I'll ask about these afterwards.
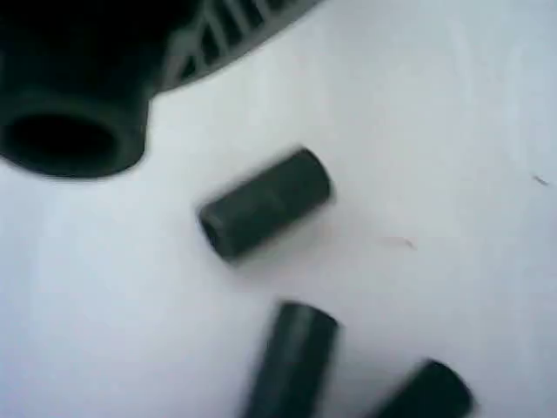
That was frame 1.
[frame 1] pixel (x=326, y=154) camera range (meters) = 0.242
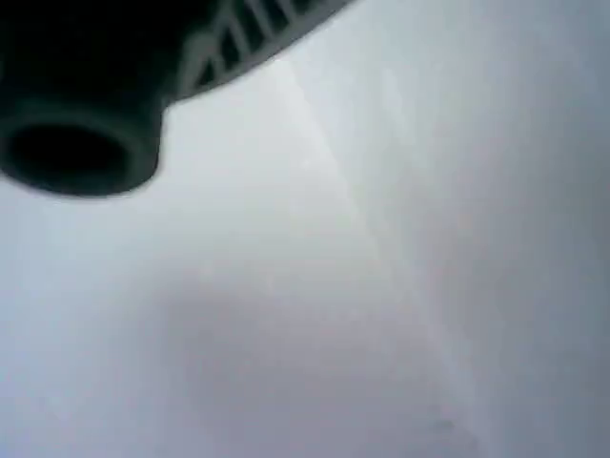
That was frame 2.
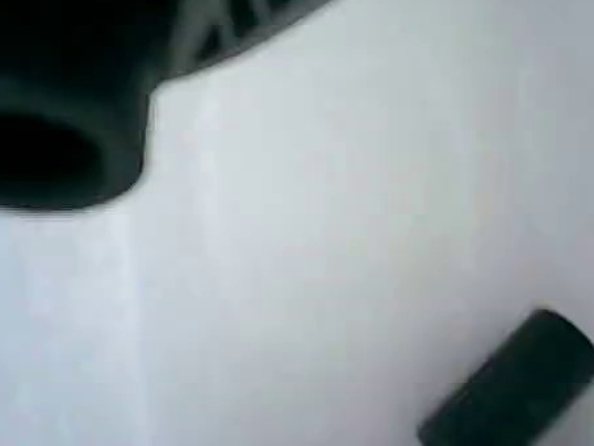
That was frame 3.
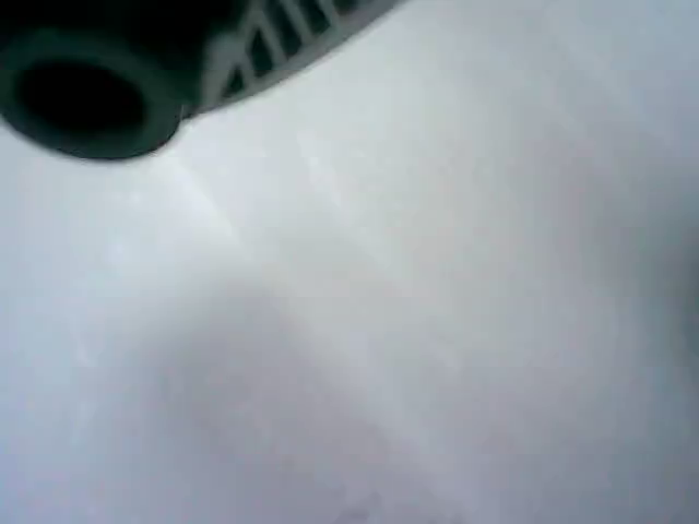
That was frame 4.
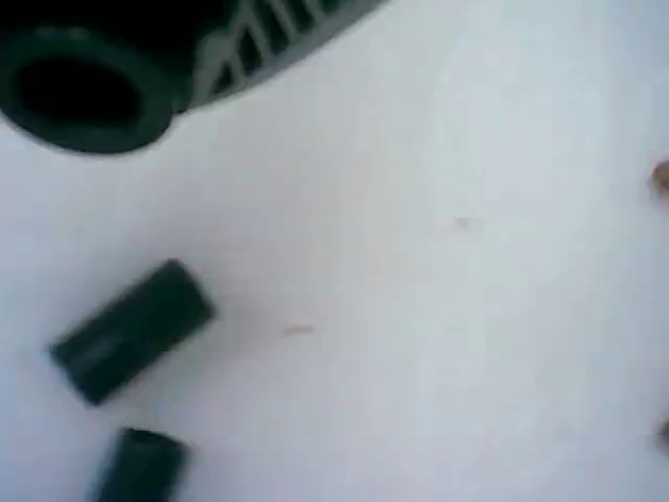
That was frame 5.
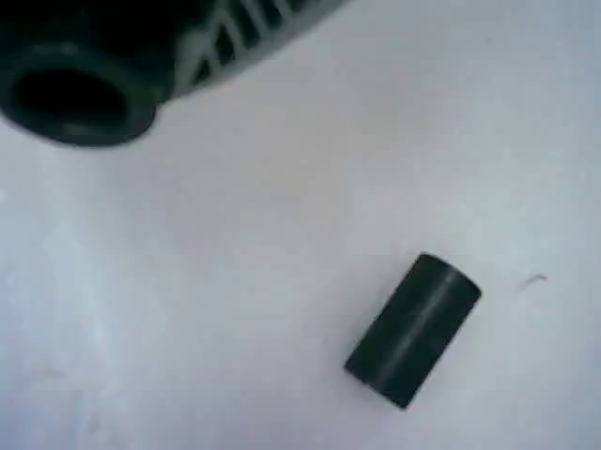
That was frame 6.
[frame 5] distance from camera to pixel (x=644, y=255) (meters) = 0.231
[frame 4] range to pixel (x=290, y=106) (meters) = 0.156
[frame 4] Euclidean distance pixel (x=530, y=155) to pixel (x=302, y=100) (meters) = 0.075
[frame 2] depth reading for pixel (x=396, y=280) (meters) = 0.199
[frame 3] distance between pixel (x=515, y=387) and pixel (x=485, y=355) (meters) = 0.019
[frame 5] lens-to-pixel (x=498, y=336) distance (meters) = 0.244
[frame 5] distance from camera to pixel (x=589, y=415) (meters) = 0.230
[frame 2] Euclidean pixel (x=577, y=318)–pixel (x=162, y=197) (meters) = 0.197
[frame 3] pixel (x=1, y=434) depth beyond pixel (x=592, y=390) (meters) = 0.040
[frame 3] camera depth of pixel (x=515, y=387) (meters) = 0.237
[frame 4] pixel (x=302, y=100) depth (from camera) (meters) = 0.154
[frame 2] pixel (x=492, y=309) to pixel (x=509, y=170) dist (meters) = 0.065
